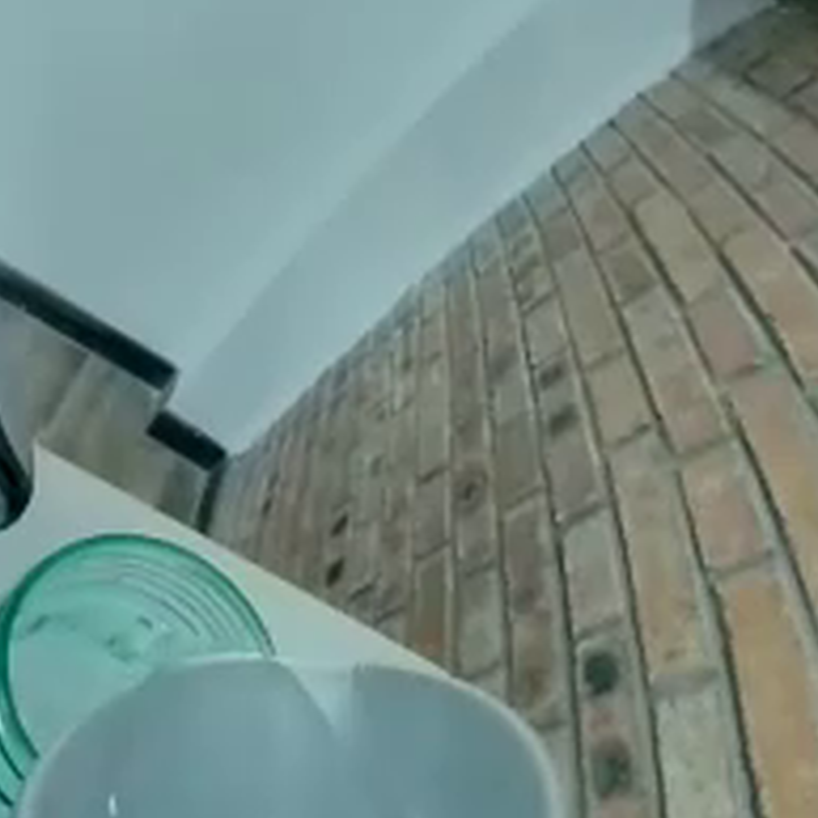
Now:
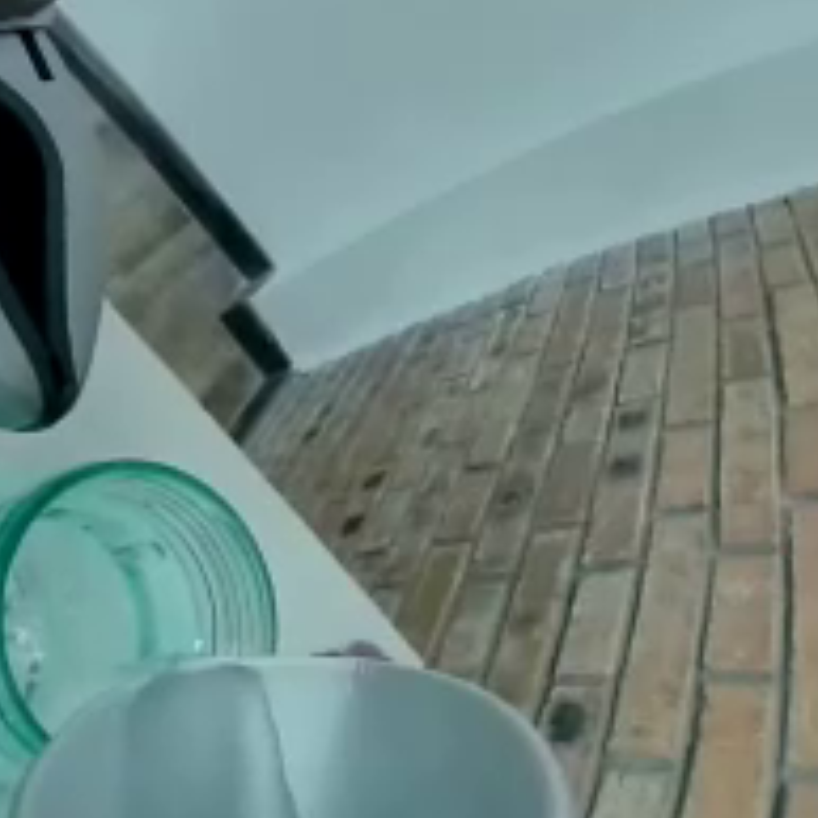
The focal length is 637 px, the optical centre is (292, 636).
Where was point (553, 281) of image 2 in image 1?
[433, 284]
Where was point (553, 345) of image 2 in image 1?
[454, 340]
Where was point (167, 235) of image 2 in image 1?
[73, 373]
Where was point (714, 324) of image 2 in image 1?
[591, 260]
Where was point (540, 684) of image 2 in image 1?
[562, 648]
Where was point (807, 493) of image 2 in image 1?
[737, 373]
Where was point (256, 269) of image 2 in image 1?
[162, 376]
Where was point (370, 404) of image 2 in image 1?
[311, 459]
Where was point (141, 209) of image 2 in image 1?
[43, 360]
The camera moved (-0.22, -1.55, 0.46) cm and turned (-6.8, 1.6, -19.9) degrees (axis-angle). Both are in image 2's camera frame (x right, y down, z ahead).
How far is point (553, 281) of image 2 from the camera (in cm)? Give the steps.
In image 1: (433, 284)
Lens distortion: too large to triangulate
Estimated depth ~ 92.8 cm
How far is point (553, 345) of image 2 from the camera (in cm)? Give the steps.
In image 1: (454, 340)
Lens distortion: too large to triangulate
Estimated depth ~ 79.4 cm
